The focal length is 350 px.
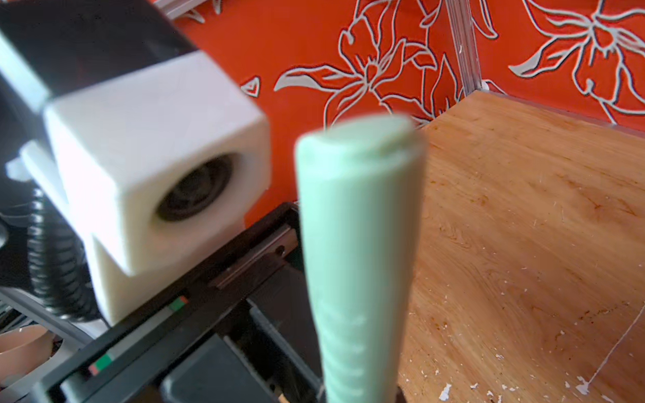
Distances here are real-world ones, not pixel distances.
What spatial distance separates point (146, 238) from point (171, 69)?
1.17 inches

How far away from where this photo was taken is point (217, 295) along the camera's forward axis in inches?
4.79

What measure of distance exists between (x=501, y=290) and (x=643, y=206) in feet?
0.723

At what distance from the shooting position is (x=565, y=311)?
37.8 cm

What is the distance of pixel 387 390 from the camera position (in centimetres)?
6.3

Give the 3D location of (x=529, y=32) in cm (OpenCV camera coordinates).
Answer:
(40.5, -30.9, 63.5)

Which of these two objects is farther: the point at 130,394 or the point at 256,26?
the point at 256,26

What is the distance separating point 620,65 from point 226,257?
2.218 ft

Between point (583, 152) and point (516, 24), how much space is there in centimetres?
28.8

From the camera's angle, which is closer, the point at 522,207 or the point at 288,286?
the point at 288,286

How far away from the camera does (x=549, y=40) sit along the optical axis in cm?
60.4

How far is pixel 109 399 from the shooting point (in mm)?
100

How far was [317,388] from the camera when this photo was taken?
106 millimetres

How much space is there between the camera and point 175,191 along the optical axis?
0.068 metres

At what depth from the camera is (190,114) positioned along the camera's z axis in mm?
64

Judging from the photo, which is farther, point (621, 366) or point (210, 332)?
point (621, 366)

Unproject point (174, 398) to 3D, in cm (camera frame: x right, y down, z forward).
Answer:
(-4.0, 5.1, 10.0)

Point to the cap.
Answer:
(360, 255)
